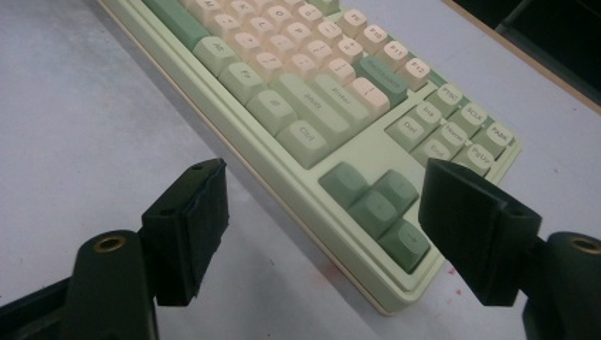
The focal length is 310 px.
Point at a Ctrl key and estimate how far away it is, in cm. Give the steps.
Position in the image: (299, 138)
Edge pixels: (287, 126), (319, 158)
Size in pixels = sqrt((319 - 287)**2 + (158 - 126)**2) = 45 px
Real size ~ 2.2 cm
Depth = focal length * real size / size in pixels = 310 * 2.2 / 45 = 15.2 cm
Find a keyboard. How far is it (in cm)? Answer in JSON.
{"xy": [332, 111], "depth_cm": 16.3}
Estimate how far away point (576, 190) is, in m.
0.251
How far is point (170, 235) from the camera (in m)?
0.067
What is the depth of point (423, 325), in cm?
14.5
